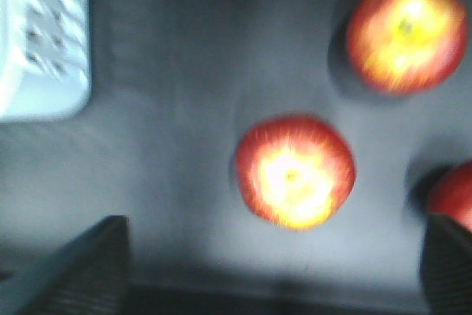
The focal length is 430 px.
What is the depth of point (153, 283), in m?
0.326
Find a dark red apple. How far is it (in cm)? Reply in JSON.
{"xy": [407, 31], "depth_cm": 25.6}
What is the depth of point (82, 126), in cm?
33.1
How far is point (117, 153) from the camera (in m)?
0.330
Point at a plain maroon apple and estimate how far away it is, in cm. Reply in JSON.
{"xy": [295, 167], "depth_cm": 25.1}
